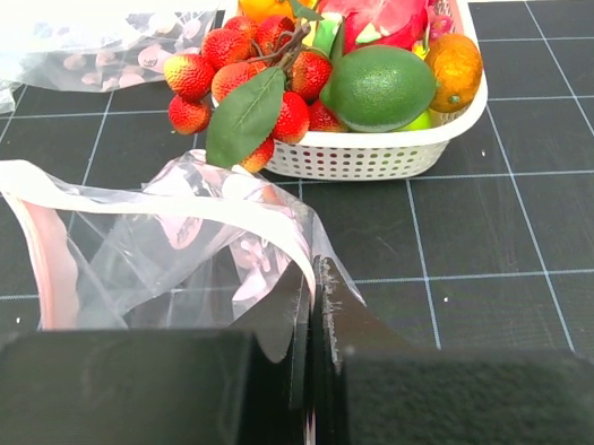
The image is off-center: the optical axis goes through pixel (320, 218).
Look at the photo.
Report the vector from the camera to the smooth green leaf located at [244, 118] as three numbers in inches, with axes x right, y down, z forward.
(-2.1, -2.8, 12.2)
